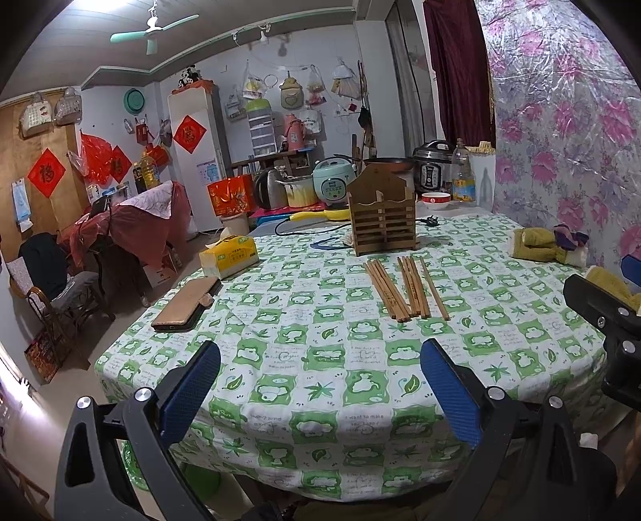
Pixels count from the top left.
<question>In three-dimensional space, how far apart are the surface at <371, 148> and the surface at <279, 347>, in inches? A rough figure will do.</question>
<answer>98 in</answer>
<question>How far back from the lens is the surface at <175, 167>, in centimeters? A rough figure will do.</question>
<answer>248 cm</answer>
